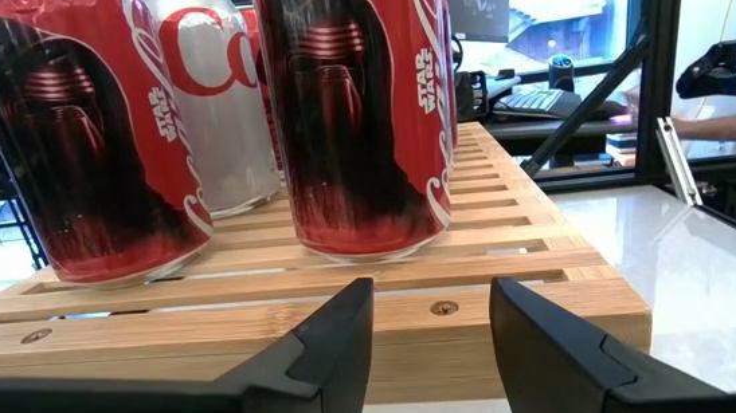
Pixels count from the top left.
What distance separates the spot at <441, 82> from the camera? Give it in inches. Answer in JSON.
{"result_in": 6.1}
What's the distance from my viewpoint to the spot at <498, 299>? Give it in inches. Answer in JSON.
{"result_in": 3.7}
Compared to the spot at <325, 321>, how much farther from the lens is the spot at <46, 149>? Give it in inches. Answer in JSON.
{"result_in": 2.9}
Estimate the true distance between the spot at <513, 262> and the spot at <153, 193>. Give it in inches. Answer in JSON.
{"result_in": 5.5}
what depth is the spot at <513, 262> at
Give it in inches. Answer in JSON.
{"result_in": 6.0}
